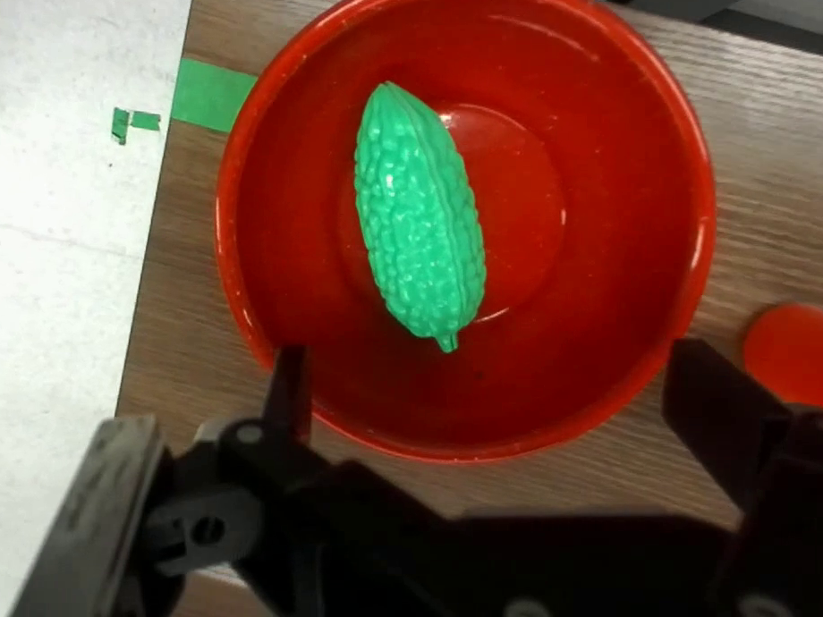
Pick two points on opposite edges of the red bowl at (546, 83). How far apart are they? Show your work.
Physical size ≈ 15.6 cm
Edges: (216, 217), (713, 217)
Size in the image = 713 - 216 = 497 px
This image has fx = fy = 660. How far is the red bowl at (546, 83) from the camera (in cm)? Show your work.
Distance = focal length * physical size / size in the image = 660 * 15.6 / 497 = 20.7 cm
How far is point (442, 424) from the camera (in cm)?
23.9
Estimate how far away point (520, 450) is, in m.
0.225
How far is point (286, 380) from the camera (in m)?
0.137
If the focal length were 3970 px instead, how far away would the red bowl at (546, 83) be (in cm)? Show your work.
Distance = focal length * physical size / size in the image = 3970 * 15.6 / 497 = 124.6 cm
